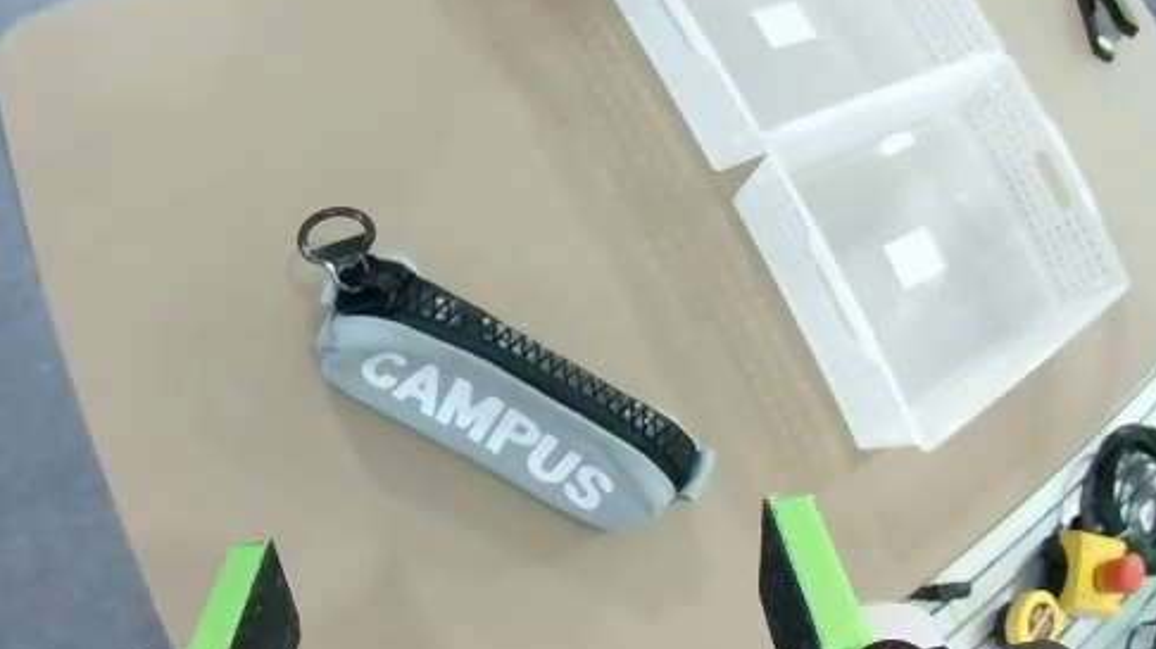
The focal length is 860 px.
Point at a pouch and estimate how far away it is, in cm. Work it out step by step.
Position in the image: (503, 402)
Endpoints: (328, 286), (662, 510)
Span in the image = √((662 − 328)² + (510 − 286)²) = 402 px
Actual span ≈ 20.4 cm
Distance from the camera = focal length × actual span / span in the image = 860 × 20.4 / 402 = 43.6 cm
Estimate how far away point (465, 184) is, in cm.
53.9
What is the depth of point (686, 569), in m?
0.49
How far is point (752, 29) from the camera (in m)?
0.62
